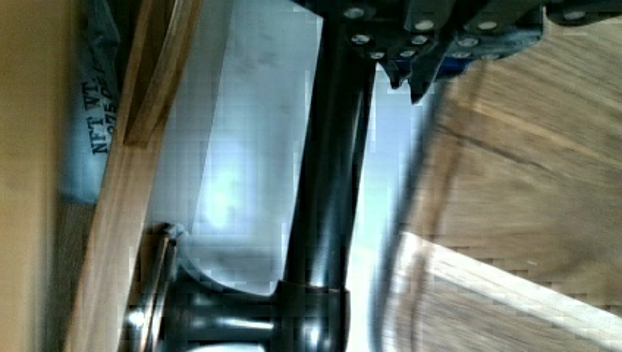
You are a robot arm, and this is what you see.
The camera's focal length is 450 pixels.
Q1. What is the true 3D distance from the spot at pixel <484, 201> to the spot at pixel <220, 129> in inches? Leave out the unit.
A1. 5.4

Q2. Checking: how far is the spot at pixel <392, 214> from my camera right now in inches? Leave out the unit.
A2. 9.2

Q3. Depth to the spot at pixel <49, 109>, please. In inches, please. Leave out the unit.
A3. 4.0

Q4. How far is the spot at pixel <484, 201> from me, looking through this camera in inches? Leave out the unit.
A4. 9.0

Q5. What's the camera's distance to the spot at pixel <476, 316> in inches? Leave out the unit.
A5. 8.7

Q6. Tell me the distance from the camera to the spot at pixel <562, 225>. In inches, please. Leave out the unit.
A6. 9.2

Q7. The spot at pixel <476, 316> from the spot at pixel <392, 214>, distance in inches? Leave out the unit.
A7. 2.5

